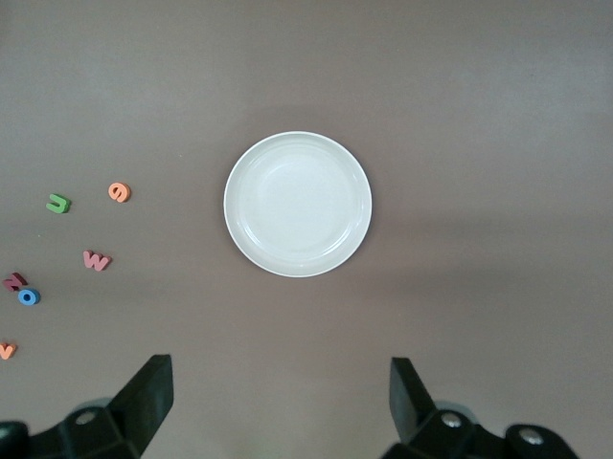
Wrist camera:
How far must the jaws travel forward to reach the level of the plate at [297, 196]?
361 millimeters.
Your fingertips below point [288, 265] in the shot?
Yes.
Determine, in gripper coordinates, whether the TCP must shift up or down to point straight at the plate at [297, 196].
Up.
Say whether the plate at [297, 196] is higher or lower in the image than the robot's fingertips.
Higher.
